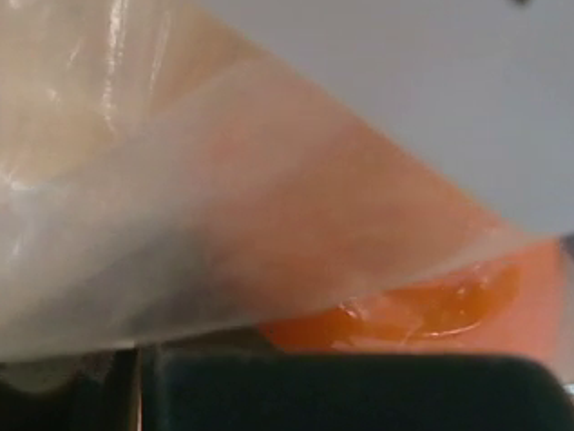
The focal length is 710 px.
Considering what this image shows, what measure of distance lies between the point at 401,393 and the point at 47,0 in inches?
6.01

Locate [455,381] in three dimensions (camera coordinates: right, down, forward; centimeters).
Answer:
(0.8, 0.8, 3.5)

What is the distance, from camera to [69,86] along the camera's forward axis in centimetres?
16.7

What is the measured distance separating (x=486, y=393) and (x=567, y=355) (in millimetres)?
180

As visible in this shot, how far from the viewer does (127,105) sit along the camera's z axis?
0.171m

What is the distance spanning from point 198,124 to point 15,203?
0.052 metres

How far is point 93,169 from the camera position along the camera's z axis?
6.86 inches

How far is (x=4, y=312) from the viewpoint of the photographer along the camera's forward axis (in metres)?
0.184

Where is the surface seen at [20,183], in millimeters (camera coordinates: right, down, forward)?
(-68, -8, 173)

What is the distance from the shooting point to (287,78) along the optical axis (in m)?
0.170

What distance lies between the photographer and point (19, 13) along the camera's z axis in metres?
0.160

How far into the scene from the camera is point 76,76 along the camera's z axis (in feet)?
0.548

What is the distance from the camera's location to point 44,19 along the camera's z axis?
161mm

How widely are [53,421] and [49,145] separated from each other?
138 mm

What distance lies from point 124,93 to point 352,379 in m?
0.147

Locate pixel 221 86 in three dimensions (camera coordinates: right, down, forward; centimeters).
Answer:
(-1.6, -3.2, 17.1)

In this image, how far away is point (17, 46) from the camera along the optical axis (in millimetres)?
162
